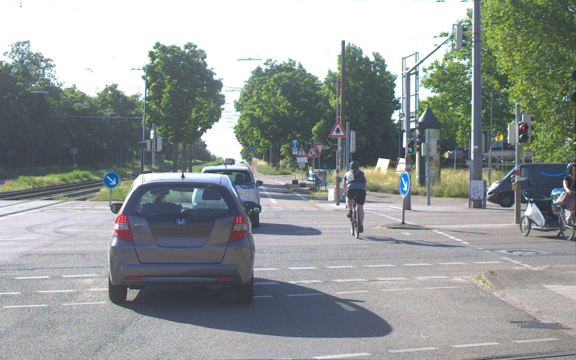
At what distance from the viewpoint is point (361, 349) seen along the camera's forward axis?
9.39 m

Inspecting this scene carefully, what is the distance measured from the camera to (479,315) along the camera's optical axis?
11827mm

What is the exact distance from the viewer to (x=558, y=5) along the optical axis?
2210 inches

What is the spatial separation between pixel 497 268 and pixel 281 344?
28.1ft

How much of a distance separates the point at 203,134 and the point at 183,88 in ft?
37.9

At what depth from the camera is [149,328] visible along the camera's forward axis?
414 inches

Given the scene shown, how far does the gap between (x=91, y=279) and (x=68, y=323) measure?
4.23m

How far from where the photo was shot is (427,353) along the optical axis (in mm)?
9143

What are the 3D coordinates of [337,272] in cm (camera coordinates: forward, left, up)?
(1630, -81, -151)

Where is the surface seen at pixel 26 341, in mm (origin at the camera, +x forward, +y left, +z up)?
(9532, 2405, -1520)

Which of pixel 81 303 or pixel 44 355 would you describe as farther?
pixel 81 303

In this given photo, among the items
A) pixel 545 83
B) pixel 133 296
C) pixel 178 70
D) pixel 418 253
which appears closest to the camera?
pixel 133 296

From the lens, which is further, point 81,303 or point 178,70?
point 178,70

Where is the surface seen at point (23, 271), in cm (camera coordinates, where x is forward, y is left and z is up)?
(1590, 406, -147)

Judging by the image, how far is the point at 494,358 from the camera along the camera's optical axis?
8.90m

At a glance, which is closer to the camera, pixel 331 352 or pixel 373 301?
pixel 331 352

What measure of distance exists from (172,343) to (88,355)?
0.99 metres

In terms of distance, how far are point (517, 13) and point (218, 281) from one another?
1966 inches

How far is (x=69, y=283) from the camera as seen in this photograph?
1434cm

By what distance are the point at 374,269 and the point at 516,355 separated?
761 centimetres

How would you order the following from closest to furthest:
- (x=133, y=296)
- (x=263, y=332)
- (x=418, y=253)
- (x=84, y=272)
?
1. (x=263, y=332)
2. (x=133, y=296)
3. (x=84, y=272)
4. (x=418, y=253)

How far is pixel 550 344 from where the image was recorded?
9.78m

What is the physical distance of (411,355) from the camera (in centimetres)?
902
